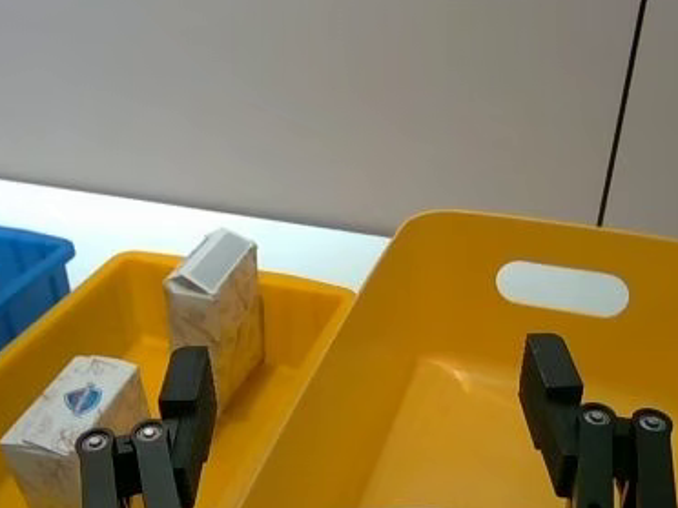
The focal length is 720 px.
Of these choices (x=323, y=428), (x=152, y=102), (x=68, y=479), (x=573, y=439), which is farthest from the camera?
(x=152, y=102)

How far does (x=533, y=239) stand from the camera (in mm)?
436

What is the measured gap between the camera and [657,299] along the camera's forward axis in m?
0.43

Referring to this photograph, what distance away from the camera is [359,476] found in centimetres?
40.5

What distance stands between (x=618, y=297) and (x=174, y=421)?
1.607 ft

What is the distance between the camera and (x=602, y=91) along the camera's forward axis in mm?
540

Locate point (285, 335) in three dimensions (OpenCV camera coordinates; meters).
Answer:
(-0.036, 0.056, 0.483)

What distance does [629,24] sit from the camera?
51.0cm

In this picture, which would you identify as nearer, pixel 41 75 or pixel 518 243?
pixel 518 243

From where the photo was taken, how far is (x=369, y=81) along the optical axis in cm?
59.1

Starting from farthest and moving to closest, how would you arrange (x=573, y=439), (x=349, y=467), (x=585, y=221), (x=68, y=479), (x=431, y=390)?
(x=585, y=221)
(x=431, y=390)
(x=349, y=467)
(x=68, y=479)
(x=573, y=439)

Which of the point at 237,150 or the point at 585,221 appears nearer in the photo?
the point at 585,221

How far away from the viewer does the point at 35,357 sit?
422mm

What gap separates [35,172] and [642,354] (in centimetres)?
60.9

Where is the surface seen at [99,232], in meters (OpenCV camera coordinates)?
(-0.222, -0.020, 0.666)

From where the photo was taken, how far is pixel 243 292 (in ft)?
1.43

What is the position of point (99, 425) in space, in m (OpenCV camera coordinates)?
(-0.104, 0.075, 0.307)

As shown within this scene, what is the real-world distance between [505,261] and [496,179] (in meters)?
0.17

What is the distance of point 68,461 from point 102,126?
469mm

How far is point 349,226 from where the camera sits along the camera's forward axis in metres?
0.67

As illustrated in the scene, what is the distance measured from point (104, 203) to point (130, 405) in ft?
1.39

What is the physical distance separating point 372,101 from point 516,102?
0.382 feet

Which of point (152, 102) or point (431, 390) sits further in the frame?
point (152, 102)
